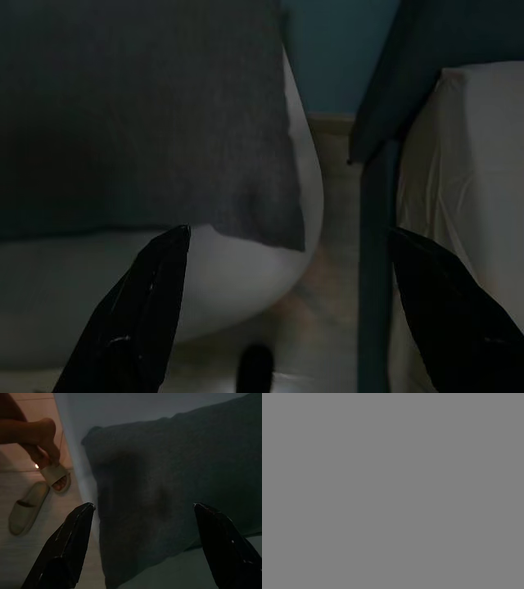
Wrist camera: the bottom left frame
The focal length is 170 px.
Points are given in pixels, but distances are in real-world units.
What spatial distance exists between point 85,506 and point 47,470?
31.05 inches

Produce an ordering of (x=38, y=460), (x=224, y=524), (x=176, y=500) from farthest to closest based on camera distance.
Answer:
(x=38, y=460) > (x=176, y=500) > (x=224, y=524)

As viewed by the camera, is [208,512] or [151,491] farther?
[151,491]

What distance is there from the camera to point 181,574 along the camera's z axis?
0.930 feet

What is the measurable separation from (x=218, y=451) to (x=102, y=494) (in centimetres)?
17.5

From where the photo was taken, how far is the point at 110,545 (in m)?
0.235

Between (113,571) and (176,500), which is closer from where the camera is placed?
(176,500)

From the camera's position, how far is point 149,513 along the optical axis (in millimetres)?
212

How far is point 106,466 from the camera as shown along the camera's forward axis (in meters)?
0.243

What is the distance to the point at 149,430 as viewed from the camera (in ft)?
0.796

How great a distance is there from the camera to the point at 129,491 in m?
0.220

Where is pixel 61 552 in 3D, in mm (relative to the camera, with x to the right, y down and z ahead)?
(-29, 26, 66)

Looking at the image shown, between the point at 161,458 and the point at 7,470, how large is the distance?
3.173 ft

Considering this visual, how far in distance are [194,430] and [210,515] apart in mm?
187

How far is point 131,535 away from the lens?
22.0cm

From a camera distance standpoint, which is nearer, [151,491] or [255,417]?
[151,491]

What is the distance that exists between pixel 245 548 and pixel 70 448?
259 millimetres

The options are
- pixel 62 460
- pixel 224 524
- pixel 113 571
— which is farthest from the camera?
pixel 62 460

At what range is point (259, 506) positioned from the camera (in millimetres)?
227

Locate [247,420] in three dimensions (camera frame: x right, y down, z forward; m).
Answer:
(0.176, -0.105, 0.247)

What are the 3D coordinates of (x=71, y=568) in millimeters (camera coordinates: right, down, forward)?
(-27, 35, 73)

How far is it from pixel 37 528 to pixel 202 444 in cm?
79.8

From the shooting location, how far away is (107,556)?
0.237 meters
